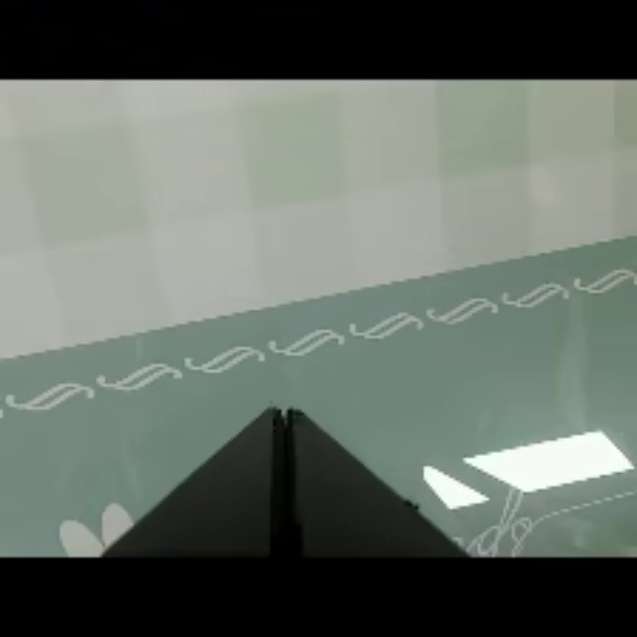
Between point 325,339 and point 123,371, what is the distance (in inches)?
3.28

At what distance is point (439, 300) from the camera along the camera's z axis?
29.4cm

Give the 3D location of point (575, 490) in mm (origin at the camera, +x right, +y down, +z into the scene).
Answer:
(138, 80, 339)

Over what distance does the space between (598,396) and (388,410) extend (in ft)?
0.348

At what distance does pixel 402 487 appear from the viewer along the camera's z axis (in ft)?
1.038

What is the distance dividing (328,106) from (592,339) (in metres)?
0.164

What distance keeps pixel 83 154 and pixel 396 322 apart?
0.141 m

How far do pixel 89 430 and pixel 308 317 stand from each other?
0.328ft

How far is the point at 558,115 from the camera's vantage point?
28.1cm

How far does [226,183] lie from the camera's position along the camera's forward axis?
259 mm

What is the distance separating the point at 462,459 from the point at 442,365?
49 millimetres

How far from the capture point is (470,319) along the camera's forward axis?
300 mm

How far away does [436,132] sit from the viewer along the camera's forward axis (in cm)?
27.2

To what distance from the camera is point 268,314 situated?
27.8 cm

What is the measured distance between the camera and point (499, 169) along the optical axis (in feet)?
0.927

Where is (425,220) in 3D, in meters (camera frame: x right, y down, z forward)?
(0.053, -0.045, 0.282)

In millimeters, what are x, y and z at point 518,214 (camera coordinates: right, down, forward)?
(94, -49, 290)

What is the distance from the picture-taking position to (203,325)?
274 mm
